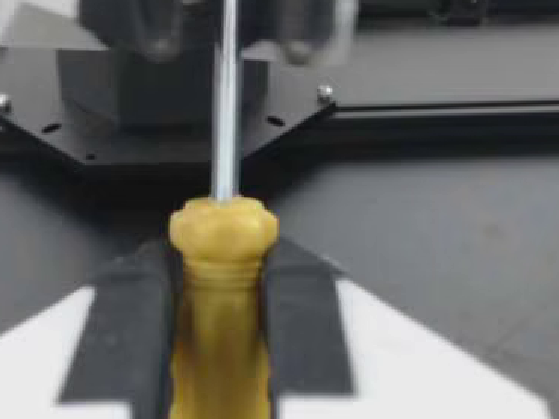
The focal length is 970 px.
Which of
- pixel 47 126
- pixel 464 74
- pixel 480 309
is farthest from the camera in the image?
pixel 464 74

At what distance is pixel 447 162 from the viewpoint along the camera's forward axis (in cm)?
58.3

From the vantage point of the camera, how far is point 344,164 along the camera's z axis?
1.892 ft

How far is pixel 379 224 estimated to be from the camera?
1.737 feet

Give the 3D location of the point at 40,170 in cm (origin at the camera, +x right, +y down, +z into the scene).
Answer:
(-14.0, -2.3, 55.8)

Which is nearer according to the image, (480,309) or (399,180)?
(480,309)

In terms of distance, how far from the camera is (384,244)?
51.6 cm

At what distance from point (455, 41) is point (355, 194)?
0.213 meters

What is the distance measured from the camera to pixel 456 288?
1.607 ft

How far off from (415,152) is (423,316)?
0.490ft

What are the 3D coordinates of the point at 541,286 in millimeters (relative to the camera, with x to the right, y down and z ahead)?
(131, 39, 494)

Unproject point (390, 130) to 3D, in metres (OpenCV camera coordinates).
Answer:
(0.067, -0.048, 0.599)

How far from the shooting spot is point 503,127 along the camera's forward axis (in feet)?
1.997

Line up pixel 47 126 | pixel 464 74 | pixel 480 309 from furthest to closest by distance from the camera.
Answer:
pixel 464 74 > pixel 47 126 > pixel 480 309

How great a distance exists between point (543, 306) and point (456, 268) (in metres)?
0.047

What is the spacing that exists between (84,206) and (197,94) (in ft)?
0.293

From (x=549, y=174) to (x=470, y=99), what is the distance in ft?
0.250

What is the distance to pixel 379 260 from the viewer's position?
50.3 cm

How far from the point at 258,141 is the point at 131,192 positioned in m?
0.078

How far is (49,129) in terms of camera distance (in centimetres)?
55.4

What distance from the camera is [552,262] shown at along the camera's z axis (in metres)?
0.511
